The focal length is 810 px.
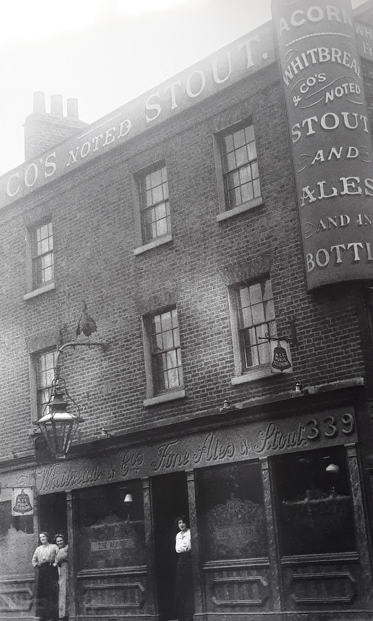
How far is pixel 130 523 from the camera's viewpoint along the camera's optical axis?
16.4 meters

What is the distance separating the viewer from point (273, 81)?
584 inches

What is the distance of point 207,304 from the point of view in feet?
50.9

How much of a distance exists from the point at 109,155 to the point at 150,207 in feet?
6.06

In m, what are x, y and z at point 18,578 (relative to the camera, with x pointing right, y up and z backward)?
(-3.81, -6.09, -18.42)

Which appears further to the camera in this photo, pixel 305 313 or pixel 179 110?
pixel 179 110

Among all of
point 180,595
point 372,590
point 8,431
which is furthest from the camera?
point 8,431

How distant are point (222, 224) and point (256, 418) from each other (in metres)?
3.79

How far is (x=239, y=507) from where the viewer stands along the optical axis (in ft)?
47.3

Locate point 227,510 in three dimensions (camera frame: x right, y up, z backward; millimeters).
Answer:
(741, -3604, -14609)

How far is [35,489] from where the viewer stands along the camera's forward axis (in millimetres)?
18594

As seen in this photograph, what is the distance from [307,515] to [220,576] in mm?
2236

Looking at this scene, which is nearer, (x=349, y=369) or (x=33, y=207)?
(x=349, y=369)

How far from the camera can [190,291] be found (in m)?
15.9

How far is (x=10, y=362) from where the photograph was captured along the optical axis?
19.8 metres

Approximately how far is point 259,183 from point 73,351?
6101mm

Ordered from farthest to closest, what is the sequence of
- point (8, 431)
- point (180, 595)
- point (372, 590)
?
point (8, 431) → point (180, 595) → point (372, 590)

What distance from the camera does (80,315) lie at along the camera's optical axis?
18031 millimetres

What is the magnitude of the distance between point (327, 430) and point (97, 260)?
7162 mm

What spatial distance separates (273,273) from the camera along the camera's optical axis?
14.4 meters

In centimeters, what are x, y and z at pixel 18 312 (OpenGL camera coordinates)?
(-407, -6, -1967)

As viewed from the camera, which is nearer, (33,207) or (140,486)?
(140,486)

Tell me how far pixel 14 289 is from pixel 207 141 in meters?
6.70
